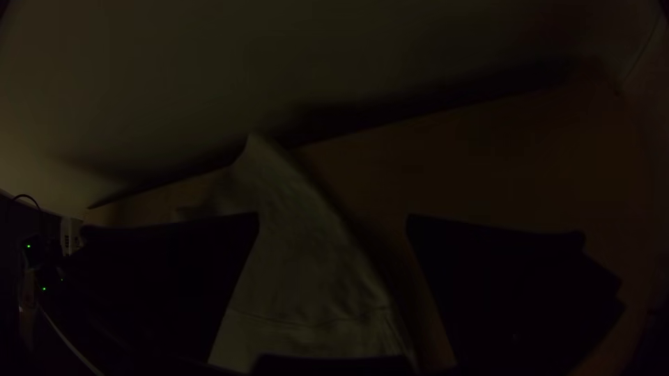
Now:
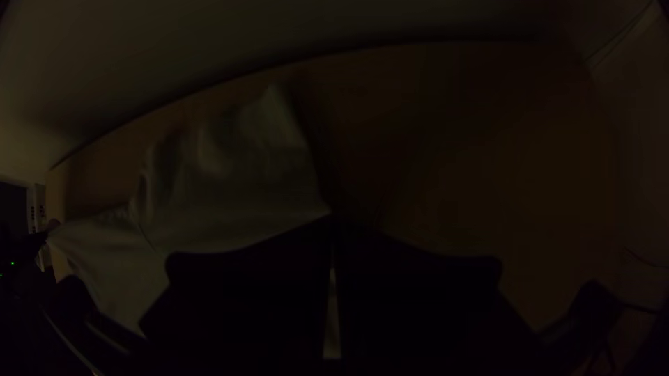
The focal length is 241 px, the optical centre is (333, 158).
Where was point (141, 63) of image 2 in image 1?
[181, 129]
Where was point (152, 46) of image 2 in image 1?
[192, 114]
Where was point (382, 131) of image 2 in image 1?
[441, 207]
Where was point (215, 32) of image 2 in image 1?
[259, 101]
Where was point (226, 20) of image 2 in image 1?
[270, 89]
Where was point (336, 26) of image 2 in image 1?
[385, 89]
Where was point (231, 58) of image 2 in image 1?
[277, 124]
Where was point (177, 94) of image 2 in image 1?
[222, 156]
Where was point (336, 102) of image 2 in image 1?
[394, 179]
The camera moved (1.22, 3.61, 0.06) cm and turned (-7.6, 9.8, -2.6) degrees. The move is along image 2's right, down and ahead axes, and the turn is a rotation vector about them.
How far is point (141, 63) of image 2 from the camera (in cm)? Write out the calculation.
Same point in image 1: (181, 129)
Lens distortion: too large to triangulate
Depth: about 17.6 cm
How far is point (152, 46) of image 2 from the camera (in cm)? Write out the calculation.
Same point in image 1: (192, 114)
Lens distortion: too large to triangulate
Depth: about 16.2 cm
